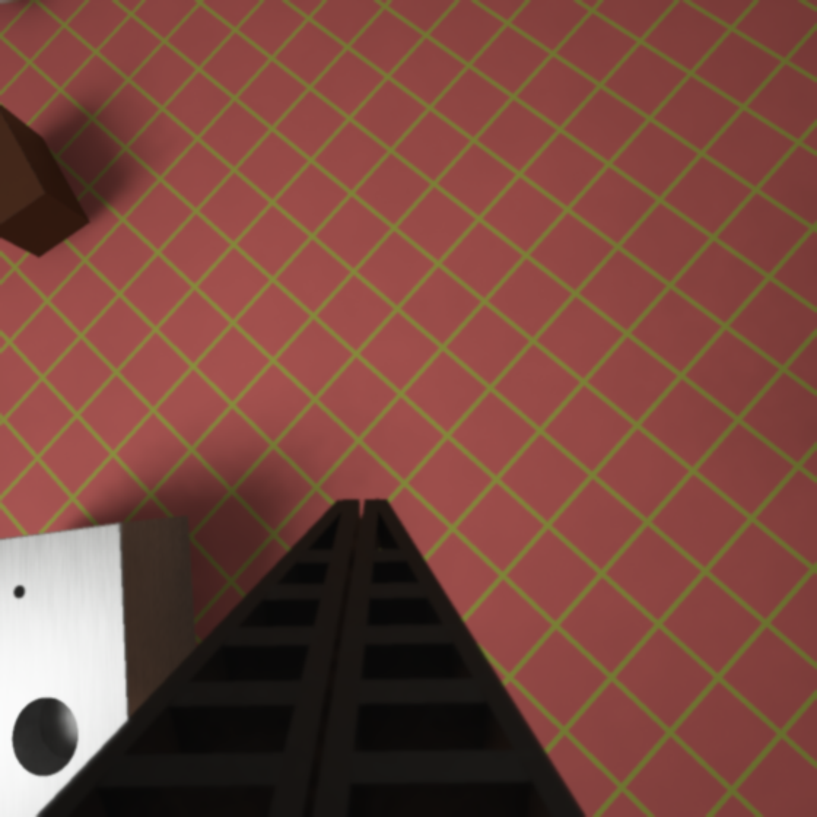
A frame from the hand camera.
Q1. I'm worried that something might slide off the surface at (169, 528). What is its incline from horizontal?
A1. 90°

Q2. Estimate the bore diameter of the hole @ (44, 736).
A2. 0.9 inches

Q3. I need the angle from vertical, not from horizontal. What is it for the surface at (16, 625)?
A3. 90°

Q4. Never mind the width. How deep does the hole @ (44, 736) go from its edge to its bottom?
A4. 0.4 inches

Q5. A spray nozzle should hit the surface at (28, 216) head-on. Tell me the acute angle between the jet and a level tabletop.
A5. 1°

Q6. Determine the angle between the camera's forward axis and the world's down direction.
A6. 11°

